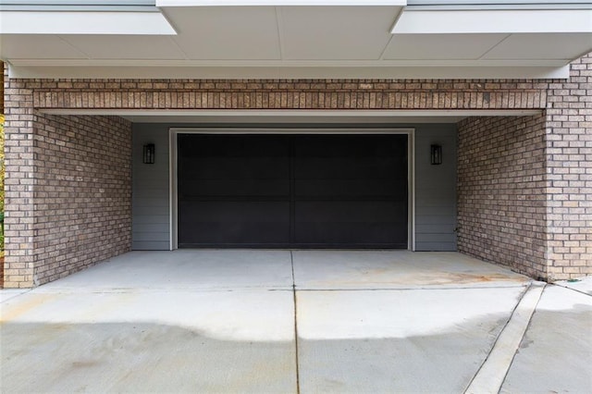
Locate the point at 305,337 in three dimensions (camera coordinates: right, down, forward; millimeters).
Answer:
(82, 1186, 2979)

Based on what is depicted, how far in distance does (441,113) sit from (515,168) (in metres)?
1.52

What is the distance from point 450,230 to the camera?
7.24 m

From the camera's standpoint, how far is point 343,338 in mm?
2957

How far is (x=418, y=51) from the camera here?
160 inches

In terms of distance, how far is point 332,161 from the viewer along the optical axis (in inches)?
292

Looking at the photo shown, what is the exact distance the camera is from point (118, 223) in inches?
262

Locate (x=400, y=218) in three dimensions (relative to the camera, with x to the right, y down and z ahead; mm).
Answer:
(2206, 457, 7398)

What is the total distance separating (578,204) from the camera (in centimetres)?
460

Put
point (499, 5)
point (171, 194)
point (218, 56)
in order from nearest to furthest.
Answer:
point (499, 5), point (218, 56), point (171, 194)

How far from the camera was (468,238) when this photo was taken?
677 centimetres

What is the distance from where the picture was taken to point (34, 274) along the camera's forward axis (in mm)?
4488

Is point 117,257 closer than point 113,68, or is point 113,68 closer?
point 113,68

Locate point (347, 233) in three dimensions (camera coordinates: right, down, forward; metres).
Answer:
(1.08, 0.77, 7.39)

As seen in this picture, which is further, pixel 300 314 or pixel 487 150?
pixel 487 150

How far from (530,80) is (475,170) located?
2.14 metres

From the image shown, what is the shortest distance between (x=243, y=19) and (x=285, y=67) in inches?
45.8

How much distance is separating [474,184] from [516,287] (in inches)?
101

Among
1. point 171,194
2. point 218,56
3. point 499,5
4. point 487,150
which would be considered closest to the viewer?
point 499,5

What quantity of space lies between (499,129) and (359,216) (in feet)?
9.87

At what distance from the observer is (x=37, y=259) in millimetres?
4523

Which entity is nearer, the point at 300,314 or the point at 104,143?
the point at 300,314

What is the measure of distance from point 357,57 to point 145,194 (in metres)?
5.10
